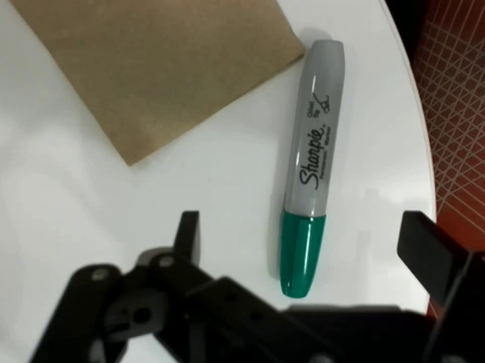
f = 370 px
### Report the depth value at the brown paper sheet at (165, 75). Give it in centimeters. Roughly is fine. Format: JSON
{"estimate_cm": 19}

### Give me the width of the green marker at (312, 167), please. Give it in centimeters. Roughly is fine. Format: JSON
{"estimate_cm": 2}

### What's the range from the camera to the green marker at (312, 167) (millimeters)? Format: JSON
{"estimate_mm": 192}

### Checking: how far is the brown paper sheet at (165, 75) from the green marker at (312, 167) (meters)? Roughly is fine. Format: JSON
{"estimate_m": 0.09}

